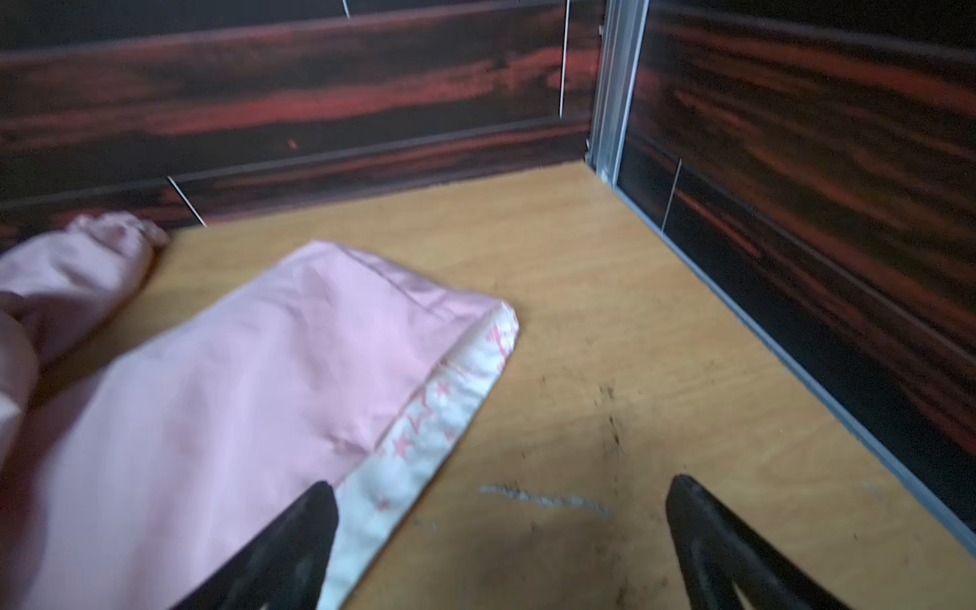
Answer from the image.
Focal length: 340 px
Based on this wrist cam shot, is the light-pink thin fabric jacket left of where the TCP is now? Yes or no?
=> yes
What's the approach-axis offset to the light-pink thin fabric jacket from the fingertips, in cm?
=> 5 cm
